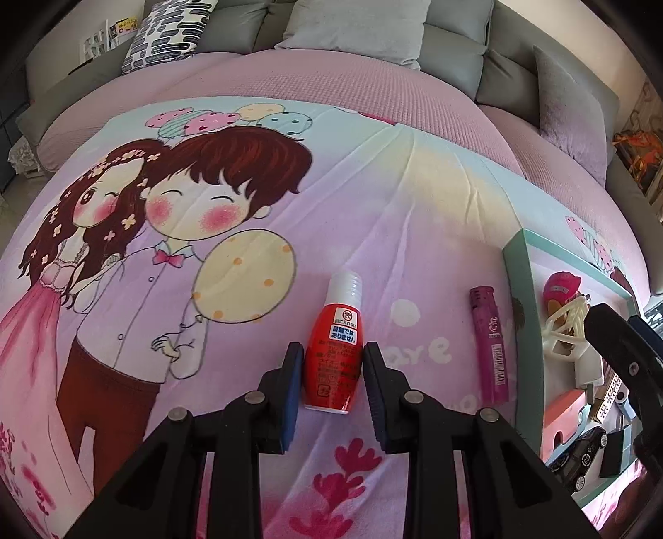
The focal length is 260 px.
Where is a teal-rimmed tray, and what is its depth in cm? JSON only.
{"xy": [522, 315], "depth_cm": 14.2}
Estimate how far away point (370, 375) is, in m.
0.095
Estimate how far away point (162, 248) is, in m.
0.146
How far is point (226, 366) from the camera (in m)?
0.119
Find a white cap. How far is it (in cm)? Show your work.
Position in the image: (344, 290)
Edge pixels: (328, 286), (361, 291)
Size in the image = √((361 − 328)² + (291 − 286)²) = 33 px
Physical size ≈ 1.8 cm
Distance = focal length × physical size ÷ size in the image = 260 × 1.8 ÷ 33 = 14.2 cm
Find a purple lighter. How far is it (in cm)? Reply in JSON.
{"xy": [489, 343], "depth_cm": 13.6}
